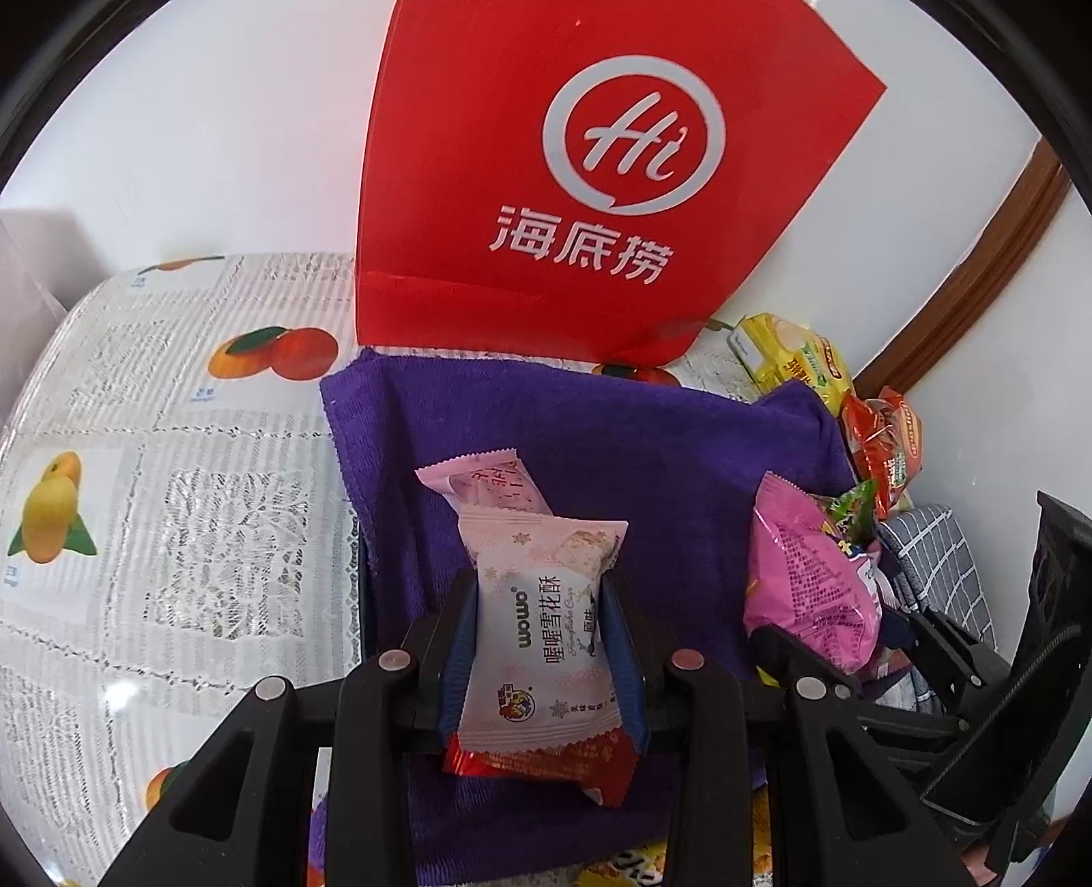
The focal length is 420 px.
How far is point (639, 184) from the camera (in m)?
0.157
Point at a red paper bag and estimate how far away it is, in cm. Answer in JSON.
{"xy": [578, 174], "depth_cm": 15.1}
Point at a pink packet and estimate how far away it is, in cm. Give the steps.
Location: (495, 478)
Endpoints: (418, 478), (533, 482)
Size in pixels = sqrt((533 - 418)^2 + (482 - 478)^2) = 115 px
Actual size: about 5.1 cm
Depth = focal length * actual size / size in pixels = 420 * 5.1 / 115 = 18.6 cm
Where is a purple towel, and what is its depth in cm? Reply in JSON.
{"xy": [676, 463], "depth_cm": 24.3}
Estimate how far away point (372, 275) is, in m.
0.187
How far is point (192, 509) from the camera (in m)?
0.141
